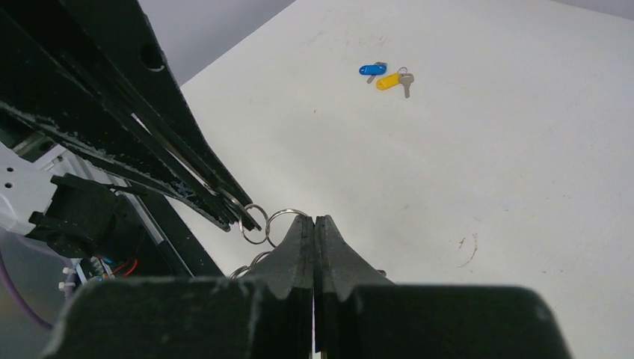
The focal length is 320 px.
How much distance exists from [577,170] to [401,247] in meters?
0.237

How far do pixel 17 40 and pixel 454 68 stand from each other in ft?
1.823

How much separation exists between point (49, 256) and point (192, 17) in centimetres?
51.1

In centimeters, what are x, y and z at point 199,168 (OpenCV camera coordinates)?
(-5.0, -0.6, 13.6)

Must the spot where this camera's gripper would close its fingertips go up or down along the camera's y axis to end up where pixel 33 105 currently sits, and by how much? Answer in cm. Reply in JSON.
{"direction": "up", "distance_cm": 4.0}

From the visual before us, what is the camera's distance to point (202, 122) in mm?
593

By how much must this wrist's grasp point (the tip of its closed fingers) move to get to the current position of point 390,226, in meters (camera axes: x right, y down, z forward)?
(0.094, 0.039, 0.261)

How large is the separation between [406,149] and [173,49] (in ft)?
1.726

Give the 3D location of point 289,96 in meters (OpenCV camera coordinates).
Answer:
(-0.050, -0.154, 0.578)

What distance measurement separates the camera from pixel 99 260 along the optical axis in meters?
0.463

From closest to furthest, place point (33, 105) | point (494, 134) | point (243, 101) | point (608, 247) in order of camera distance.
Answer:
point (33, 105) → point (608, 247) → point (494, 134) → point (243, 101)

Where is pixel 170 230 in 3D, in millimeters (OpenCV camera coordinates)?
(-223, 74, 488)

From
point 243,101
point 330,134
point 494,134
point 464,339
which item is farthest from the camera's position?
point 243,101

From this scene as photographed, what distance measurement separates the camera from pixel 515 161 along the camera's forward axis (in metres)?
0.418

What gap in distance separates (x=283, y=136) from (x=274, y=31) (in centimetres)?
30.3

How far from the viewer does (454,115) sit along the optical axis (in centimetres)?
47.7

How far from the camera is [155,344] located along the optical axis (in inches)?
1.14

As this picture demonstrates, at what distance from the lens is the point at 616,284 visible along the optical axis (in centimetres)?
32.5

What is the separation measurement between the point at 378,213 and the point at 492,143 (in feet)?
0.609

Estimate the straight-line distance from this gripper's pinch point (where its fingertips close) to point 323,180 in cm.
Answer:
32.1

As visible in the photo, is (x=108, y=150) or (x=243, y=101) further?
(x=243, y=101)

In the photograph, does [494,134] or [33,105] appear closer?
[33,105]

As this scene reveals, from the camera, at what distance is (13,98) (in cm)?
8.8

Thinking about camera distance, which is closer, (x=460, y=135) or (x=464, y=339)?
(x=464, y=339)

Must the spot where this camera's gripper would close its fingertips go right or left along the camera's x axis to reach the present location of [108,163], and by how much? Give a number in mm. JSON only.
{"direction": "left", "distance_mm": 91}

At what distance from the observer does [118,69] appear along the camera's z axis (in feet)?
0.338

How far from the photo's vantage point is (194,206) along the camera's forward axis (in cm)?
14.0
